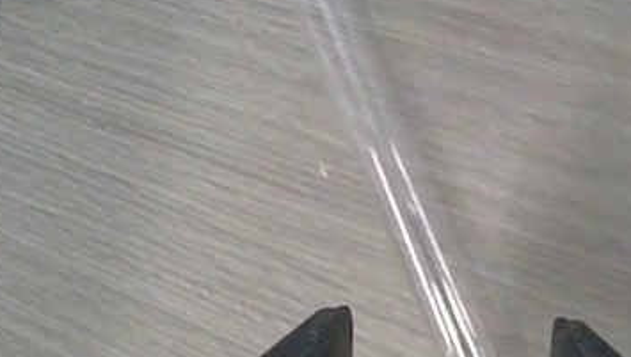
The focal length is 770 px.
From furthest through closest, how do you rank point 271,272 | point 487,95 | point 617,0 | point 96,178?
point 96,178
point 271,272
point 487,95
point 617,0

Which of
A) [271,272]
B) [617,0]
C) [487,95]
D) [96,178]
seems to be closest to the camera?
[617,0]

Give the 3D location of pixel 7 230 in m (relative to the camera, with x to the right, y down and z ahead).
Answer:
(-0.123, 0.022, 0.342)

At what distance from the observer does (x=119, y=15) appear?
307 millimetres

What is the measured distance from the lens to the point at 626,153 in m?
0.208

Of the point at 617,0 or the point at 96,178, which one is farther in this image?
the point at 96,178

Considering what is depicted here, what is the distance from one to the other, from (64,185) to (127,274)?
45mm

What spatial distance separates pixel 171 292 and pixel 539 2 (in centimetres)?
16.8

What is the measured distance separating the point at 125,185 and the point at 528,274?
16.0 cm

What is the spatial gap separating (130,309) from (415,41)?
0.151m

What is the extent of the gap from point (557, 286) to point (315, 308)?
3.34 inches

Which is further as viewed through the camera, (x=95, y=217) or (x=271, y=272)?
(x=95, y=217)

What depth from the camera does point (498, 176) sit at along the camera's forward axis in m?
0.229

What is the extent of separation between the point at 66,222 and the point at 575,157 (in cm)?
20.3

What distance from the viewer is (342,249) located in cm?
25.8

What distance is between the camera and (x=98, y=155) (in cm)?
31.4

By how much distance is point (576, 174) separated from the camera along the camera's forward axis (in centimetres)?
21.6

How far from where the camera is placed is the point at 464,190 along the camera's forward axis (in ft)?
0.769

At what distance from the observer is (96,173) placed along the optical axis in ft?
1.034

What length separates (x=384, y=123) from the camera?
249mm

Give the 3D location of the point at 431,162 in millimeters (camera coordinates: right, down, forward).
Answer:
(37, -5, 241)

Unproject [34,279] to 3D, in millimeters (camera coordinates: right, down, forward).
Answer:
(-111, 42, 334)
